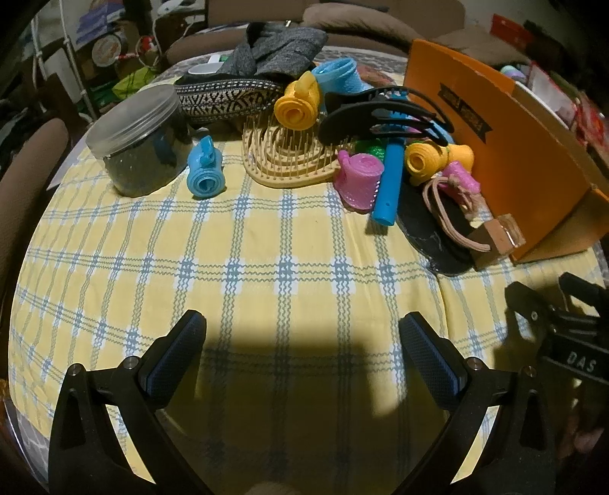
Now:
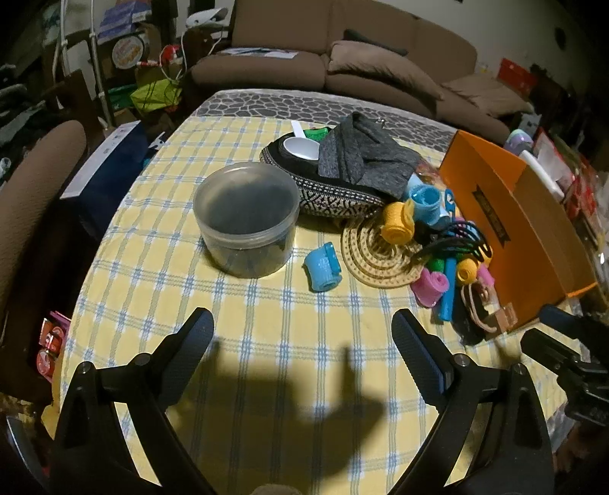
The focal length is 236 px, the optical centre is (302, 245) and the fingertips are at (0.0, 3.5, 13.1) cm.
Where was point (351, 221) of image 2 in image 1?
[251, 120]
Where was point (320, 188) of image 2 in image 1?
[202, 87]
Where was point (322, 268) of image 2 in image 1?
[195, 165]
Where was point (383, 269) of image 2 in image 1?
[290, 165]
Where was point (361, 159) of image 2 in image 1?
[251, 53]
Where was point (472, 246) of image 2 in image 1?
[418, 120]
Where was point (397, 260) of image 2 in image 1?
[313, 154]
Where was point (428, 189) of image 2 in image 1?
[339, 62]
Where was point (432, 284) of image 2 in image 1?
[353, 168]
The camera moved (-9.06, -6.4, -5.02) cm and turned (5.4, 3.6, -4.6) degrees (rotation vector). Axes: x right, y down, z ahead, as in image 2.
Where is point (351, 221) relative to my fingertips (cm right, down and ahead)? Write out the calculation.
In image 1: (251, 120)
Lens distortion: significant, but it mostly cancels in the depth
Without the rotation = (251, 120) rotated by (-5.4, -3.6, 4.6) degrees = (247, 142)
Parallax in x = 247 - 351 = -104 px
Pixels from centre = 247 - 302 = -55 px
Depth = (focal length * move right - pixels from centre * move ahead) / parallax = (236 * (-9.06) - (-55) * (-5.02)) / (-104) = (-2138.16 - 276.1) / (-104) = -2414.26 / (-104) = 23.2 cm
Right of the camera = (x - centre x) * depth / focal length = (351 - 302) * 23.2 / 236 = 4.8 cm
Down from the camera = (y - centre y) * depth / focal length = (221 - 245) * 23.2 / 236 = -2.4 cm
From the fingertips = (right, down, depth) - fingertips = (4.8, -2.4, 23.2) - (0.0, 3.5, 13.1) = (4.8, -5.9, 10.1) cm
Would the fingertips close on that exact spot? no
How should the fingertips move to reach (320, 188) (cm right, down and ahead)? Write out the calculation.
In image 1: (202, 87)
Lens distortion: too large to triangulate
Depth by eye: about 19.4 cm
Right of the camera = (x - centre x) * depth / focal length = (320 - 302) * 19.4 / 236 = 1.5 cm
Down from the camera = (y - centre y) * depth / focal length = (188 - 245) * 19.4 / 236 = -4.7 cm
From the fingertips = (right, down, depth) - fingertips = (1.5, -4.7, 19.4) - (0.0, 3.5, 13.1) = (1.5, -8.2, 6.3) cm
Would the fingertips close on that exact spot? no
